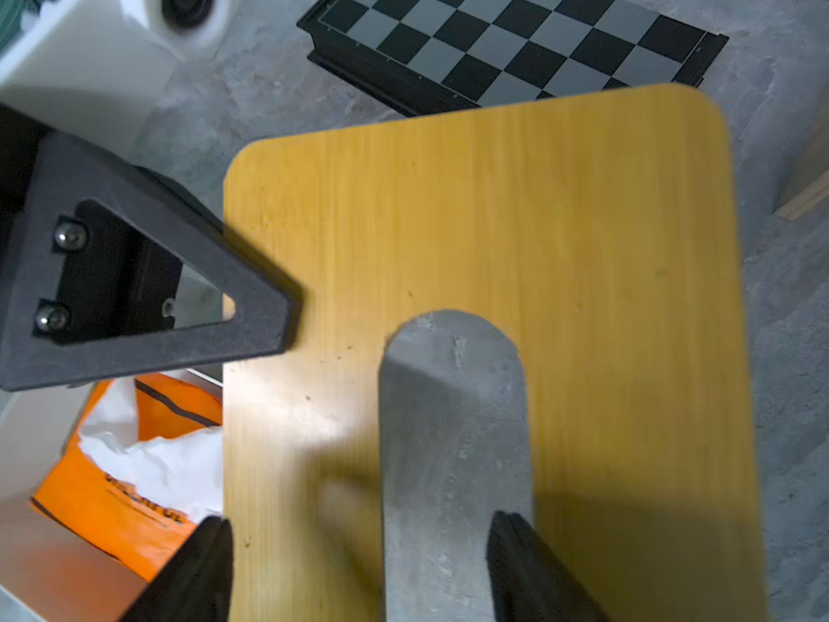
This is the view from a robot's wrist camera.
Which side would I find the orange pack on relative to my fingers, left or right? Reply in plain English. Answer: I'd say left.
From this vantage point, how far off is the orange pack (centimeters)? Reply in plain English. Answer: 22.7 centimeters, roughly.
